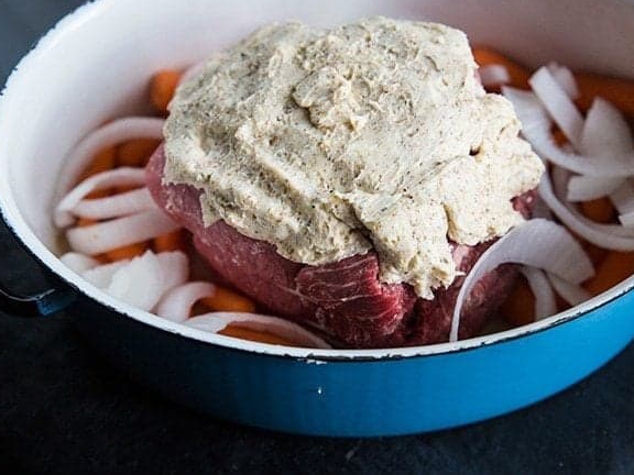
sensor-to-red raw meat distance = 60.5 centimetres
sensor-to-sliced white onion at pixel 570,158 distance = 69.9 centimetres
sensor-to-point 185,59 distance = 75.0 centimetres
